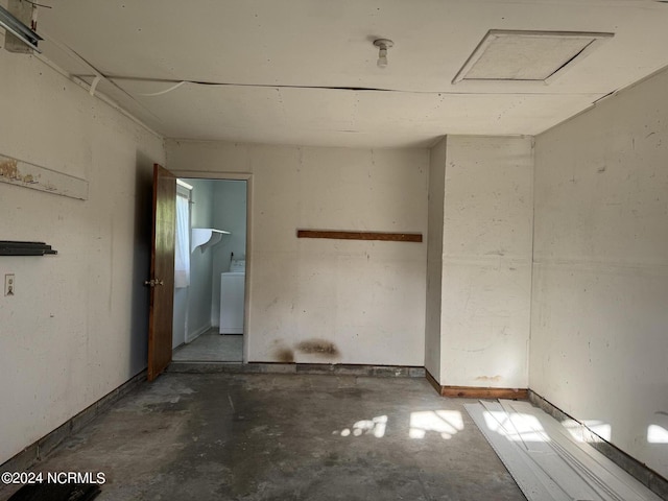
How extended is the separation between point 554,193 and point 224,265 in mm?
4747

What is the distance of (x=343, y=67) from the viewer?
235 cm

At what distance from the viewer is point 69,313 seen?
261cm

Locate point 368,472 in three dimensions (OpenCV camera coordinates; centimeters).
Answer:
(21, 134, 233)

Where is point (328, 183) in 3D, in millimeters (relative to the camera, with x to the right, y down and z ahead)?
(-62, -732, 4191)

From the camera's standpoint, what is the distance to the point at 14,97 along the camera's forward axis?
2.10 metres

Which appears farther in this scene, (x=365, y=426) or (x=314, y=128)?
(x=314, y=128)

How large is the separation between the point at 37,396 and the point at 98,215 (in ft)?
4.27

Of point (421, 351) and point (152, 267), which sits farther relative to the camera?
point (421, 351)

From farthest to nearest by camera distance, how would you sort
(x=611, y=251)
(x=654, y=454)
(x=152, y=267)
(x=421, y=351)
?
(x=421, y=351) > (x=152, y=267) > (x=611, y=251) > (x=654, y=454)

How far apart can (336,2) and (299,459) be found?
8.38 ft

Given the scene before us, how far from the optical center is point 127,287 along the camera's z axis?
11.2 ft

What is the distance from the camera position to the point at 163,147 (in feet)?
13.5

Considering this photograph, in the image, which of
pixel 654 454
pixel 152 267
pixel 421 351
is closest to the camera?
pixel 654 454

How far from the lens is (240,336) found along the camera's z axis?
218 inches

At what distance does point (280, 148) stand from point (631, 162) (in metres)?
3.07

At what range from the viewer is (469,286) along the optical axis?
3.64 m

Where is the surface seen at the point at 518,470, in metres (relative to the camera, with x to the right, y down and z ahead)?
(1.14, 1.35, 2.38)

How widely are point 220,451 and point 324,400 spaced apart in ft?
3.66

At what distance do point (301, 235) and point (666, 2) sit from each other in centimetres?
321

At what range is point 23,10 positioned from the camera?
177 cm

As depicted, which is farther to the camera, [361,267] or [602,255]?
[361,267]

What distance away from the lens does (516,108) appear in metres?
2.93
